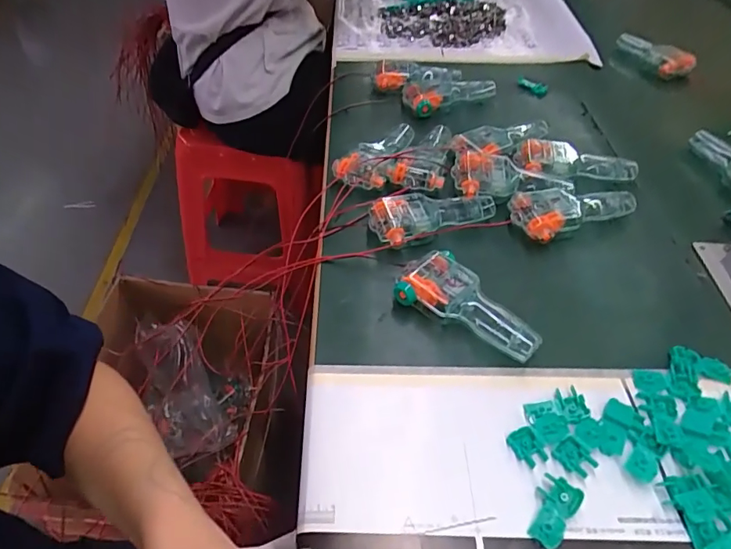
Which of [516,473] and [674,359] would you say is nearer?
[516,473]

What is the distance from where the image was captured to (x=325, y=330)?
42.0 centimetres

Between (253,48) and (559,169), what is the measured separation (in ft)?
1.987

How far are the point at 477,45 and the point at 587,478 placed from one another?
695 mm

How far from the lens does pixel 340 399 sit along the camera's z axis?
0.369 meters

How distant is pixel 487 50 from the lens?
803 millimetres

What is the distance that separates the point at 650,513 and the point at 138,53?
5.596ft

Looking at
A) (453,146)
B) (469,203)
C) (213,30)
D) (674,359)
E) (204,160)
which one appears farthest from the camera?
(204,160)

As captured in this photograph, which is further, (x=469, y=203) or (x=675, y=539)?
(x=469, y=203)

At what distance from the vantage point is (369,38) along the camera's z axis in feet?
2.627

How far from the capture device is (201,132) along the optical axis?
39.72 inches

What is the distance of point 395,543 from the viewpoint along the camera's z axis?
0.992 ft

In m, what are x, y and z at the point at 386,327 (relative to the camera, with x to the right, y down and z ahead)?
(0.017, 0.045, 0.417)

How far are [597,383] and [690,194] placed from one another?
12.50 inches

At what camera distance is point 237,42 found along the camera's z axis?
822mm

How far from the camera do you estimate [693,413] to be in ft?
1.196

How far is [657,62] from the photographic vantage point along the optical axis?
0.768 metres

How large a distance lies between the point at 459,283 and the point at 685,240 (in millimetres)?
251

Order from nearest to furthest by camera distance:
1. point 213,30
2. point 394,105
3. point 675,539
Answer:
point 675,539 < point 394,105 < point 213,30

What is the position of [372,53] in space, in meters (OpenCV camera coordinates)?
(0.009, -0.360, 0.787)

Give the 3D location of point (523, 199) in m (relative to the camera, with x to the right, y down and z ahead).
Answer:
(0.160, -0.077, 0.505)

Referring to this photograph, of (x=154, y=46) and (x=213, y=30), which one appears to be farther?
(x=154, y=46)

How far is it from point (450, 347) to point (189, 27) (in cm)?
74.2
